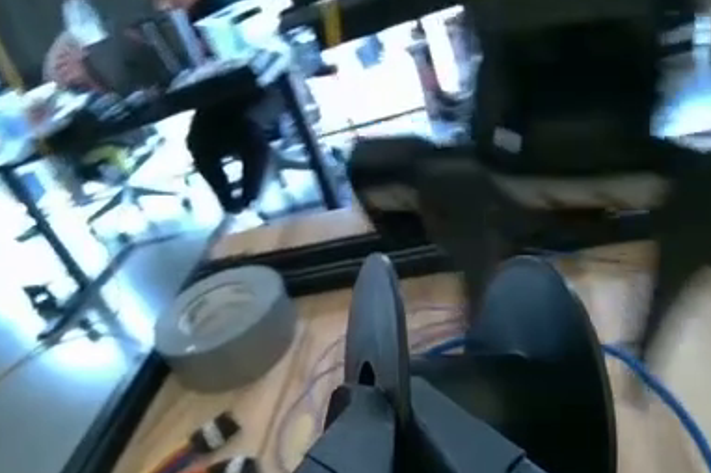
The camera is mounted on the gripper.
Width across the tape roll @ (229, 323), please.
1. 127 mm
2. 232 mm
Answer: 1.
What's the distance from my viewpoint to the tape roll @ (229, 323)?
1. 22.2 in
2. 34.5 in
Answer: 1.
